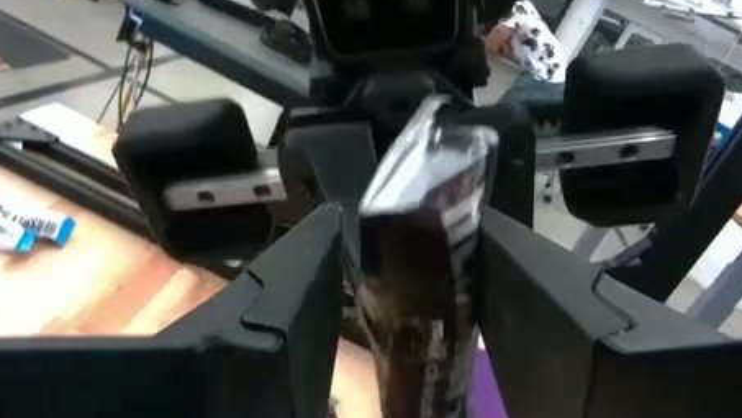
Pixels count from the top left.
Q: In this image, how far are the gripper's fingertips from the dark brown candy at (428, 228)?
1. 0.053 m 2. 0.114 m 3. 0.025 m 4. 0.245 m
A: 3
